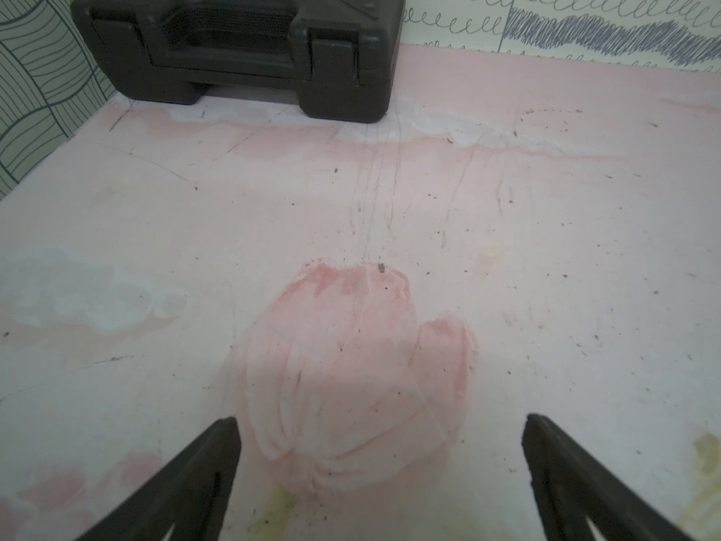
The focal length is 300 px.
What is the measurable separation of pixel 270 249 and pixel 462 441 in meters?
0.140

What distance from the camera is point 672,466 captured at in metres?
0.121

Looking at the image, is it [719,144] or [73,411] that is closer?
[73,411]

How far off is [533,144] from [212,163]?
0.816 feet

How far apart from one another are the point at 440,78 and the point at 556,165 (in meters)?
0.141

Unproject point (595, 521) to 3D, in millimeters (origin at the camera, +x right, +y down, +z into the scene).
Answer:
(53, 53, 66)

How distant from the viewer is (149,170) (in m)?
0.227

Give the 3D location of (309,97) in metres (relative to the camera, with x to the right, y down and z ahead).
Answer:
(-0.039, -0.126, 0.236)

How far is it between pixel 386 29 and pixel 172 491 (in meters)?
0.244

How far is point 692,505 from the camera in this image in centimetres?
11.4

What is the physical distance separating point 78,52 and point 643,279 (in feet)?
1.603

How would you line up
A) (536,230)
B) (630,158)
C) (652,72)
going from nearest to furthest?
(536,230) → (630,158) → (652,72)

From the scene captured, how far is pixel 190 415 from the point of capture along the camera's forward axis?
141 millimetres

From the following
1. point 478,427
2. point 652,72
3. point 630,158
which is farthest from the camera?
point 652,72

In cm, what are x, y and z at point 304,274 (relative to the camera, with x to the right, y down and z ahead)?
(-3.1, 0.2, 17.8)

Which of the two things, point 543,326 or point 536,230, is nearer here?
point 543,326

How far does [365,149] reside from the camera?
0.769 ft

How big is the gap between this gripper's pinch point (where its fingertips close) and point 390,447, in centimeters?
4.2

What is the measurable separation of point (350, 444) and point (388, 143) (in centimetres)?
19.6

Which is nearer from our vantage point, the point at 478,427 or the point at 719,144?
the point at 478,427

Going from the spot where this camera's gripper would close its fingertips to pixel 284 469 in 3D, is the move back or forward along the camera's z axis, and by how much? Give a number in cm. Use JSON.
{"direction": "forward", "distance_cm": 3.3}

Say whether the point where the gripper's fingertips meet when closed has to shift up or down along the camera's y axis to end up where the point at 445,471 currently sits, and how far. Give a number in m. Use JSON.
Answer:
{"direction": "down", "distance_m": 0.029}

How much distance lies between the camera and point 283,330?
0.526 ft

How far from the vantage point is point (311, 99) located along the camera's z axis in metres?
0.238

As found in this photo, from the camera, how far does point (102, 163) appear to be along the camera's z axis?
0.232m

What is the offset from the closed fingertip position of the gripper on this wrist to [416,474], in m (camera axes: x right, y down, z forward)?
(0.016, 0.030, 0.029)

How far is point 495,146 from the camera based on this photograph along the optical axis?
233 millimetres
